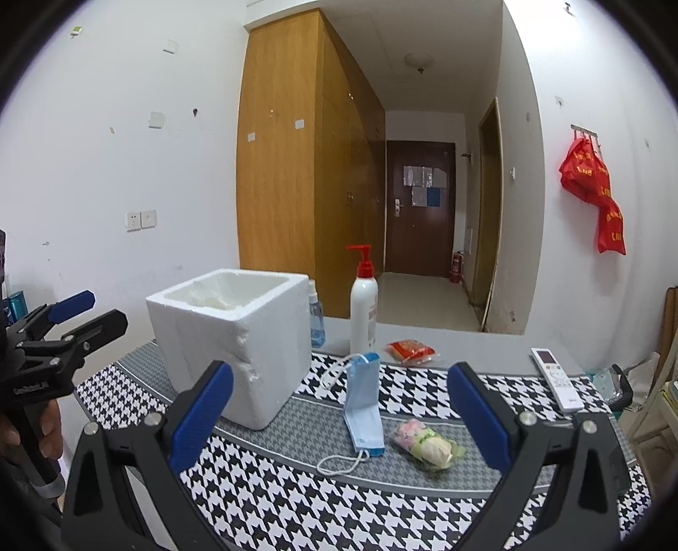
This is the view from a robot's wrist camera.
Distance of the surface at (207, 485) from the lens? Report lengths in cm.
Answer: 19.1 centimetres
distance camera the face mask at (363, 406)
Report lengths in cm.
Answer: 32.0 centimetres
What's the straight distance from the face mask at (363, 406) over to the surface at (526, 210)? Report lengths in cm.
Answer: 150.9 centimetres
Between the surface at (149, 261) and the mat at (270, 491), how far is it? Report lengths in cm.
Answer: 126.0 centimetres
How far back from the lens is the surface at (234, 229)? Report lengths in cm.
Answer: 163.3 centimetres
Between the mat at (270, 491) and the surface at (437, 185), which is at greater depth?
Answer: the surface at (437, 185)
Judging from the image, how far is the surface at (318, 410) from the surface at (144, 285)? Report lengths in cm.
Answer: 117.7 centimetres
